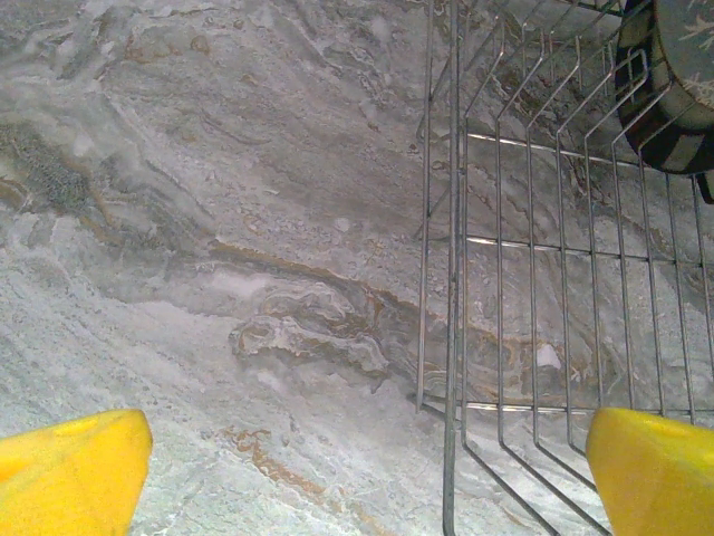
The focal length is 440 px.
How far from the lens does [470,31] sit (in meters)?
0.373

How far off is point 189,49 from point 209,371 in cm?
22.8

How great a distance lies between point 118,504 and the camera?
0.083 meters

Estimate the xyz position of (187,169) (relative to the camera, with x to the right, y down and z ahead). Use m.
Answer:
(-0.118, -0.067, 0.295)

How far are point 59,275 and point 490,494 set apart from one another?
31.0cm

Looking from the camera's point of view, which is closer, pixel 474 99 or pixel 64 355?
pixel 64 355

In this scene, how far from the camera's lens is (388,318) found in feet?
0.995

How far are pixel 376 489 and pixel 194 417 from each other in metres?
0.122

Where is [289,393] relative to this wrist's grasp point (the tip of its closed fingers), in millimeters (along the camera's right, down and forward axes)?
(-48, 44, 186)

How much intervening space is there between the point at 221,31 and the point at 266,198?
0.440 feet

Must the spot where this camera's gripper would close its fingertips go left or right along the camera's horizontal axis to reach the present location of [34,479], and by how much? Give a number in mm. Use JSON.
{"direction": "left", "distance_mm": 50}

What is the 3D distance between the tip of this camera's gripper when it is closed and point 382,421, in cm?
20.6

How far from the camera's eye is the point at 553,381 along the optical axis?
320mm

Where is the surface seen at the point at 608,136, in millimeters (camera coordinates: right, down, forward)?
(217, -116, 382)

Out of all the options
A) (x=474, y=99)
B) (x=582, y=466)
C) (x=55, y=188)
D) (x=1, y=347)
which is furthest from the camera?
(x=474, y=99)

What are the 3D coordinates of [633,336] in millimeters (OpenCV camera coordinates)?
(214, 54, 344)

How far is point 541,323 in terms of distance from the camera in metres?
0.329

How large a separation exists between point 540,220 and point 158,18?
1.064 feet

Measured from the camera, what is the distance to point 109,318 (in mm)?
265

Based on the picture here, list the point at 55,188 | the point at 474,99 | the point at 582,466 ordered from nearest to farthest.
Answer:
the point at 55,188, the point at 582,466, the point at 474,99

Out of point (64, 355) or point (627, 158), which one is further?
point (627, 158)

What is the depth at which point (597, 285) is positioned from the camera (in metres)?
0.346

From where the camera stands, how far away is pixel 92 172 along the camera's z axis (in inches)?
11.05

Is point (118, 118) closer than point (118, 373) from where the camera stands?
No

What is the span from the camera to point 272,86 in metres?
0.322

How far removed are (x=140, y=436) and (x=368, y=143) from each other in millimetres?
275

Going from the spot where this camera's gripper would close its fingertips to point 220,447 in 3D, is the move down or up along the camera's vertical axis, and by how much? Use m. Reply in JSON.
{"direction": "down", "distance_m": 0.073}
